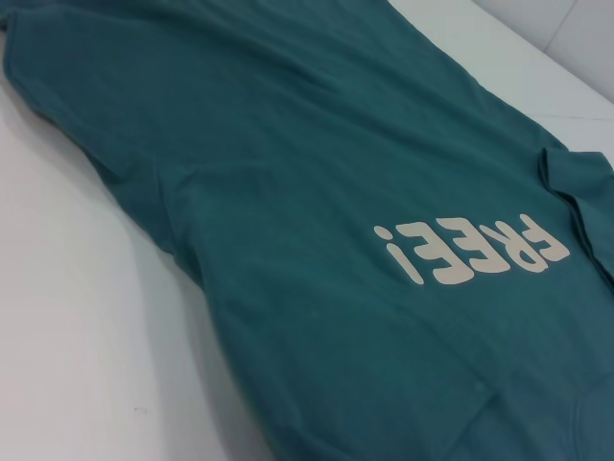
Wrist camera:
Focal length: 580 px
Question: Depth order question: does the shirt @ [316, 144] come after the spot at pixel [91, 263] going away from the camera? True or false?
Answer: True

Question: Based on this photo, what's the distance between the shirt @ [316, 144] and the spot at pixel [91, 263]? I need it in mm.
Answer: ~204 millimeters

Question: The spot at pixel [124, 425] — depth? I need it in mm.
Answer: ~212 millimeters

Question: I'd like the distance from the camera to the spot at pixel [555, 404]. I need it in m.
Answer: ~0.301 meters

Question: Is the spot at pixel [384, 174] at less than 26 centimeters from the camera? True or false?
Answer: False

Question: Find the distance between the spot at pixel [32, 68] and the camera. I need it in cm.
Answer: ~35.3 centimeters

